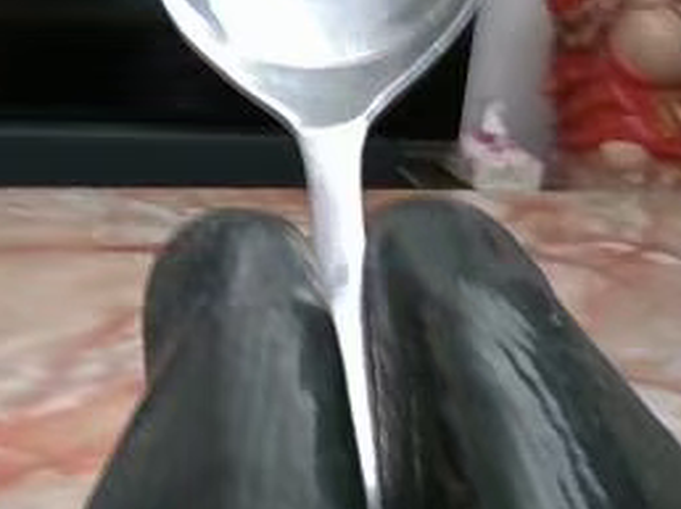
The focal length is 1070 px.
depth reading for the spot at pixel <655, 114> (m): 1.538
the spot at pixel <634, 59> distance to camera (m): 1.516
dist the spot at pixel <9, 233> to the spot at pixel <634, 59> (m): 1.055
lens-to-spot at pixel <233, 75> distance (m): 0.118
